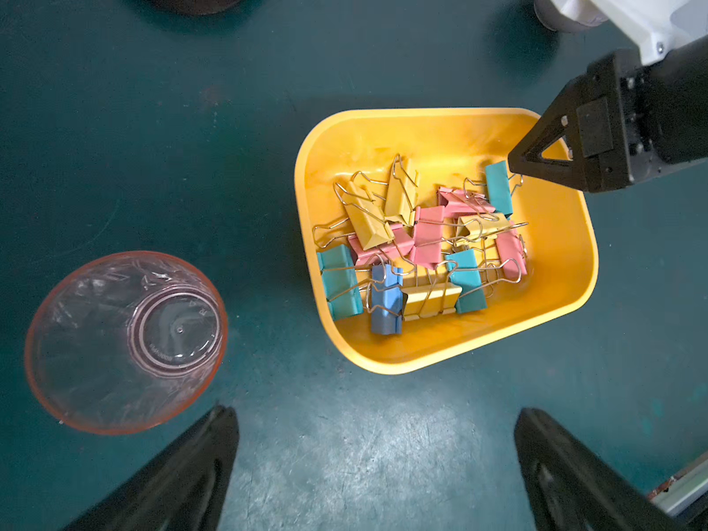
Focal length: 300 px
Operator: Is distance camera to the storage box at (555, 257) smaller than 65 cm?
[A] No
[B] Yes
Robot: [B] Yes
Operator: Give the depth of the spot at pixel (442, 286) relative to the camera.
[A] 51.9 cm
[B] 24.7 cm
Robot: [B] 24.7 cm
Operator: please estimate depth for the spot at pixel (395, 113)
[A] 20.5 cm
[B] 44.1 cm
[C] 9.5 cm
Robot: [A] 20.5 cm
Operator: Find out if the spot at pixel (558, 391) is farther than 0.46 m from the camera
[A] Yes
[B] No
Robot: [B] No
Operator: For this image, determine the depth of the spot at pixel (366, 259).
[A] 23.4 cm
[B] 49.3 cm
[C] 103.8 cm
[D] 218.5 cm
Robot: [A] 23.4 cm
